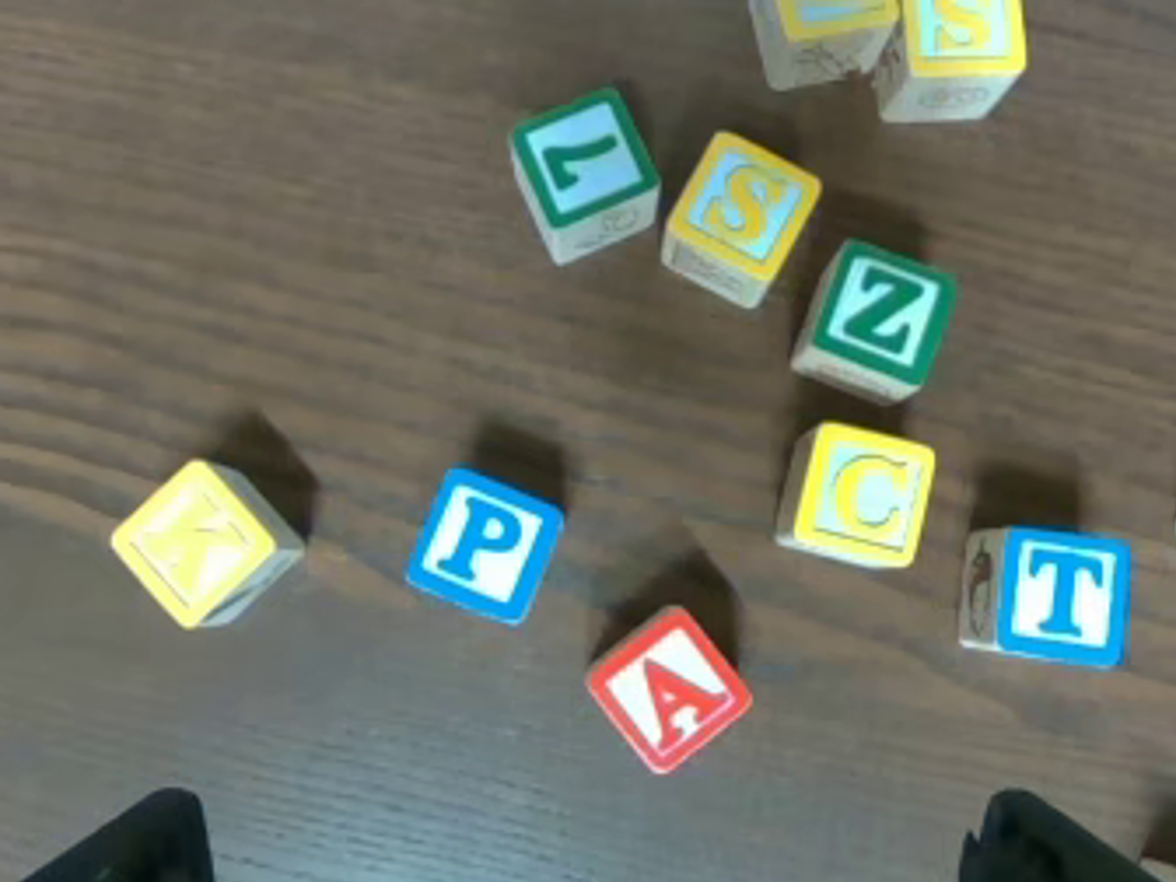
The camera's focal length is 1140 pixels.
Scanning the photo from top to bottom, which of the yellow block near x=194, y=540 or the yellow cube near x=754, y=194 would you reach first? the yellow cube
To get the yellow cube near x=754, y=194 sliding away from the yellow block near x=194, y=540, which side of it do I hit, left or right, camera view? left
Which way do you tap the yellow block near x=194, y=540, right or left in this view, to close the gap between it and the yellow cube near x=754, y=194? right
